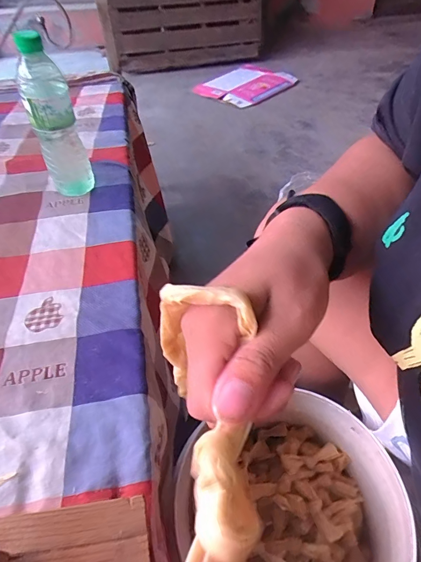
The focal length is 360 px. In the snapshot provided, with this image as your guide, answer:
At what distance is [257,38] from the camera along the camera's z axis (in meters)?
2.089

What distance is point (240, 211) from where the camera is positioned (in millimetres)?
1135

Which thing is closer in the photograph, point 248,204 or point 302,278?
point 302,278

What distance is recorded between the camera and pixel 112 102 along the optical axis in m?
0.810

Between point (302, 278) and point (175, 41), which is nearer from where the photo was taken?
point (302, 278)

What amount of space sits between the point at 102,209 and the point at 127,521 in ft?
1.375

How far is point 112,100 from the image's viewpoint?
82.1 cm

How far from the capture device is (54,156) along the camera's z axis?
1.698ft

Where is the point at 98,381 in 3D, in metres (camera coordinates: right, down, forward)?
(-0.111, 0.099, 0.352)

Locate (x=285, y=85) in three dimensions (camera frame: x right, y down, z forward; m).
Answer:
(0.402, -1.043, 1.896)

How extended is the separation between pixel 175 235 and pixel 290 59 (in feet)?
5.668

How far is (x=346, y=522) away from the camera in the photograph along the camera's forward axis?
441 mm

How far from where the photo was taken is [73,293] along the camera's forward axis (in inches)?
17.02

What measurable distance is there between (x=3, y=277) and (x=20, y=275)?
0.066 ft

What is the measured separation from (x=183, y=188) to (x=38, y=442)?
41.39 inches

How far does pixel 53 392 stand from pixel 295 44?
8.432 feet

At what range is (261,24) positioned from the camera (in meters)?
2.136

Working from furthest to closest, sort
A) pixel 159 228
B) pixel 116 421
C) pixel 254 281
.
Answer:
pixel 159 228 → pixel 116 421 → pixel 254 281

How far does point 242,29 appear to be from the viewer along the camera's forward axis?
206.9cm

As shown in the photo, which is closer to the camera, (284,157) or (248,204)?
(248,204)

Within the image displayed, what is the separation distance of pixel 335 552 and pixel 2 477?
37.9 centimetres

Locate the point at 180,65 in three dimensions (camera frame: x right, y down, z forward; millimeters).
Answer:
(-168, -1214, 2011)

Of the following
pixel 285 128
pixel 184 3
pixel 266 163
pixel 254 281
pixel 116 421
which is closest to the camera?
pixel 254 281
